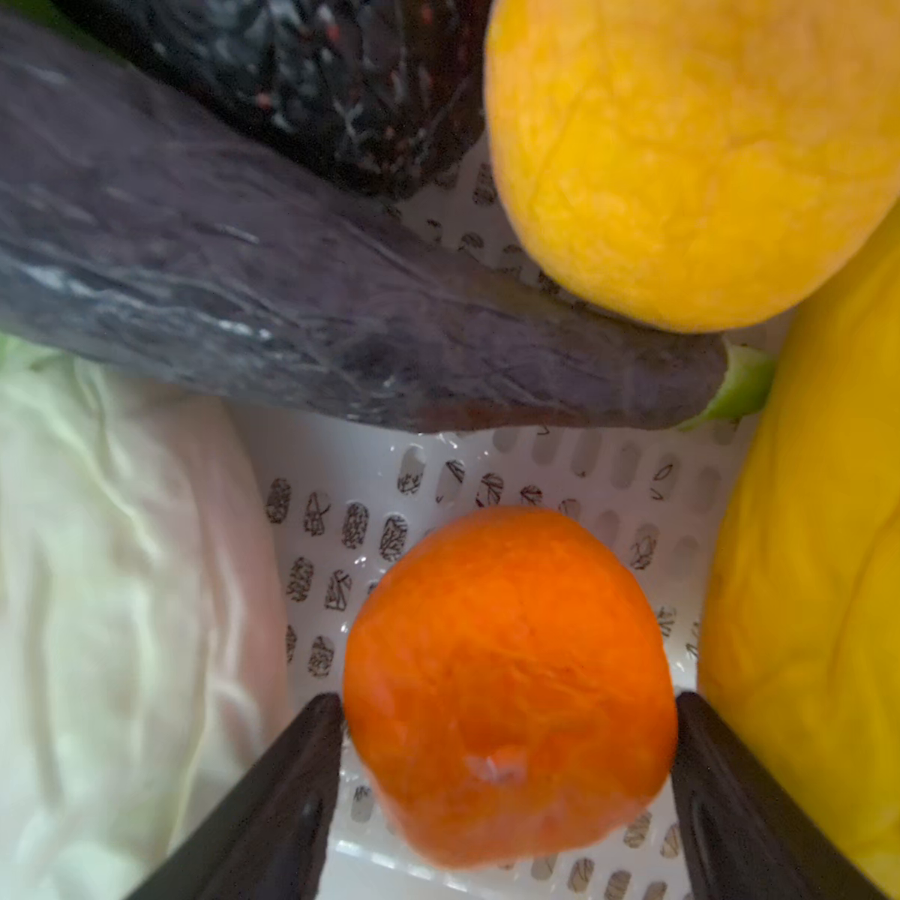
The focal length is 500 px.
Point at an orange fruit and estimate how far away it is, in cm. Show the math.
Position in the image: (508, 624)
Edges: (349, 726), (663, 644)
Span in the image = √((663 - 349)² + (726 - 644)²) = 325 px
True span ≈ 5.3 cm
Distance = focal length × true span / span in the image = 500 × 5.3 / 325 = 8.2 cm
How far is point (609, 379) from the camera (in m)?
0.080
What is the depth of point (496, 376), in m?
0.075
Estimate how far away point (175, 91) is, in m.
0.066
